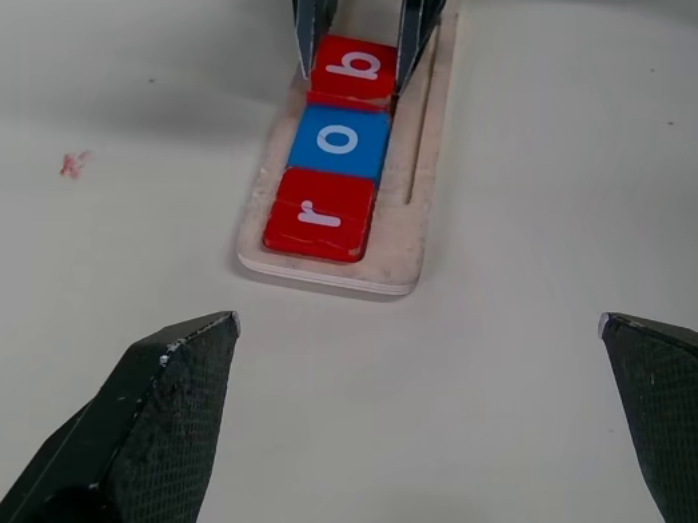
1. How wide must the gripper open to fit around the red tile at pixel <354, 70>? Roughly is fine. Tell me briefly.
Just about 30 millimetres.
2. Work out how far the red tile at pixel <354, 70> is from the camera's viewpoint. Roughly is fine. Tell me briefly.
Somewhere near 193 millimetres.
